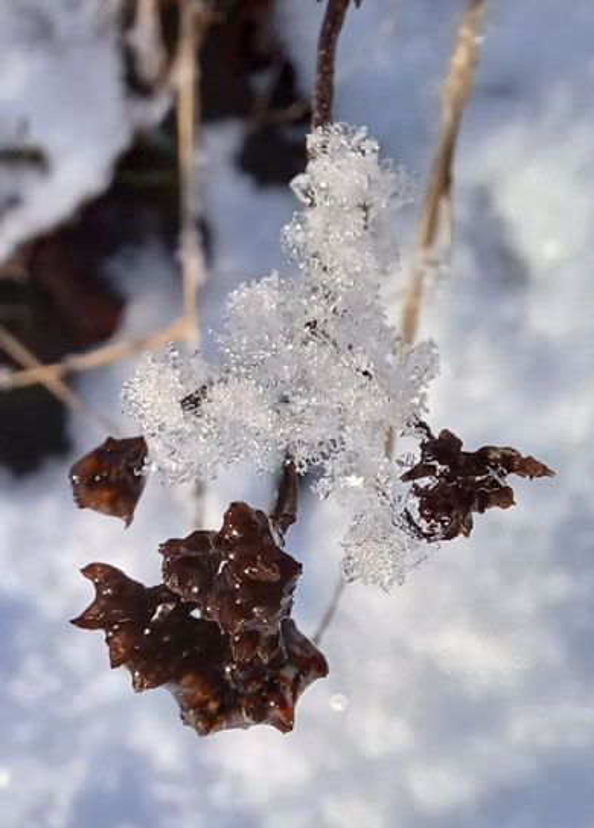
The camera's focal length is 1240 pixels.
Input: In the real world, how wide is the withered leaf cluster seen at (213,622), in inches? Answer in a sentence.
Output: From the image, the width of the withered leaf cluster seen at (213,622) is estimated at 1.2 in.
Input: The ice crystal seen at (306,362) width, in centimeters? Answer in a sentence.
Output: From the image, the width of the ice crystal seen at (306,362) is estimated at 3.2 cm.
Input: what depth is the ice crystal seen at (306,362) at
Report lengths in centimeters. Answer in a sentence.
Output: Measured from the camera, the ice crystal seen at (306,362) is 14.1 cm away.
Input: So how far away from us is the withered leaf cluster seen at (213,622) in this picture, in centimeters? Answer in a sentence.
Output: Relative to the camera, the withered leaf cluster seen at (213,622) sits at a depth of 15.0 cm.
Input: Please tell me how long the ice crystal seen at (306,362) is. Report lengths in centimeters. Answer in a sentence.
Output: A ruler laid along the ice crystal seen at (306,362) would read about 5.1 cm.
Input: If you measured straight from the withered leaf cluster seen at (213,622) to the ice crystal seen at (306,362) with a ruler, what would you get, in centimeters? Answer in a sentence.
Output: Going straight from the withered leaf cluster seen at (213,622) to the ice crystal seen at (306,362) covers 3.4 cm.
